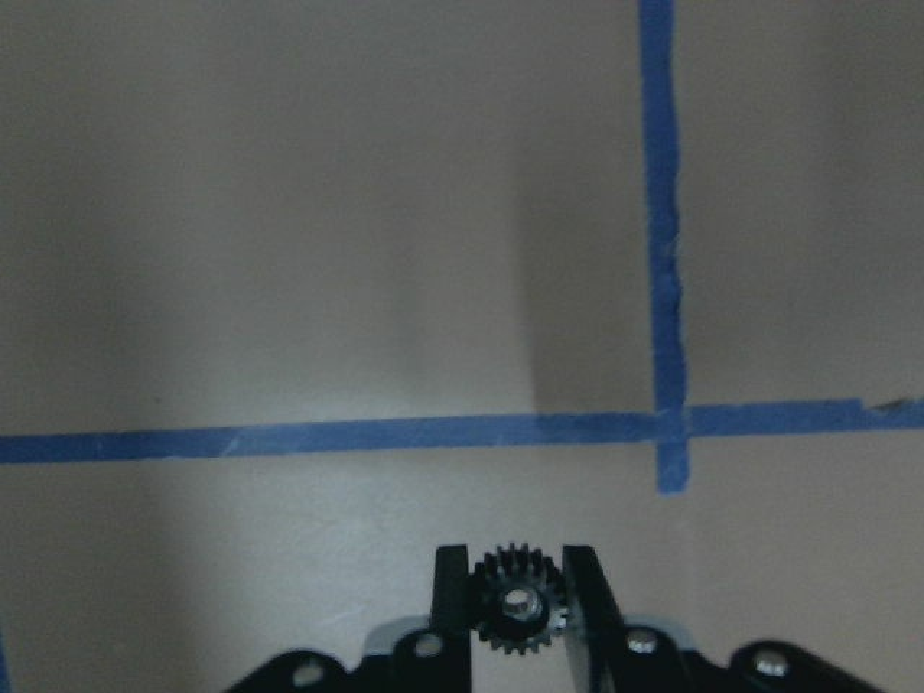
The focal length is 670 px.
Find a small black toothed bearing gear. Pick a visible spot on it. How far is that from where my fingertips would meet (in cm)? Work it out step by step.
Where the fingertips would meet: pixel (514, 588), depth ≈ 16.0 cm
Small black toothed bearing gear: pixel (517, 585), depth ≈ 14.1 cm
Forward = object depth - fingertip depth = 14.1 - 16.0 = -1.9 cm
Right of the fingertips ≈ -0.1 cm
Down from the fingertips ≈ -0.7 cm
Distance = √(forward² + right² + down²) = √((-1.9)² + (-0.1)² + (-0.7)²) = 2.0 cm
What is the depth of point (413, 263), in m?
0.205
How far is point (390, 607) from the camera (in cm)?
22.1
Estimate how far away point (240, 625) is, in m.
0.228
